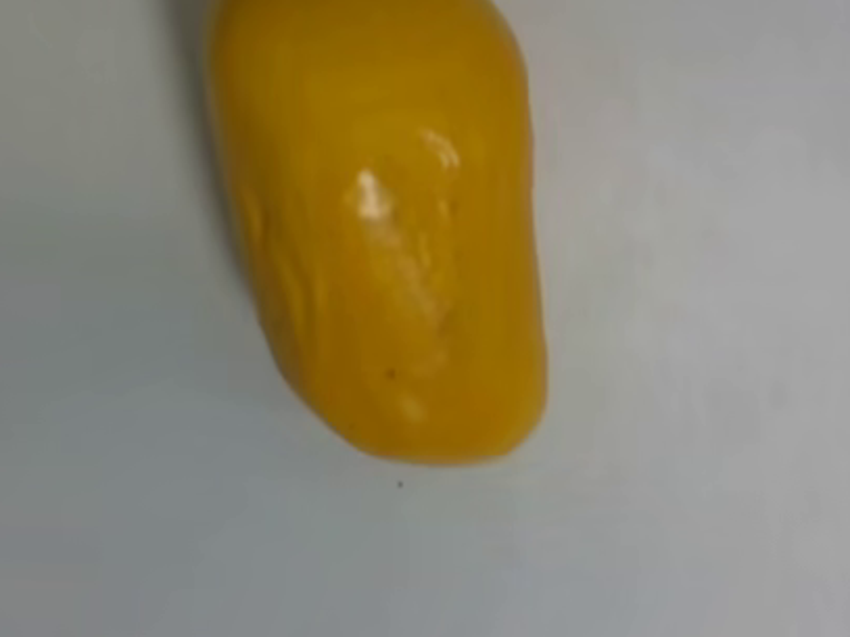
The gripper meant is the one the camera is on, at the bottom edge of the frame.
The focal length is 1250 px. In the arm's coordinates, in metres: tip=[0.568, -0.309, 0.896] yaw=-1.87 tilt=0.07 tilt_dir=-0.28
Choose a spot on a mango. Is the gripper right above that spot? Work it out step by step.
Mango: pixel (381, 182)
Spot straight below the gripper: (346, 262)
Offset right in the image ≈ 0.006 m
Offset up in the image ≈ 0.014 m
Image right, in the arm's axes = (cos(yaw), sin(yaw)) = (cos(-1.87), sin(-1.87)) = (-0.295, -0.956)
Image up, in the arm's axes = (-sin(yaw), cos(yaw)) = (0.956, -0.295)
Move = offset right × image right + offset up × image up = 0.006 × (-0.295, -0.956) + 0.014 × (0.956, -0.295) = (0.012, -0.010) m
New position = tip + move = (0.568, -0.309) + (0.012, -0.010) = (0.580, -0.319) m
Distance to move = √(0.012² + (-0.010)²) = 0.016 m
Lined up (within 0.02 m)? 0.016 < 0.02, so yes
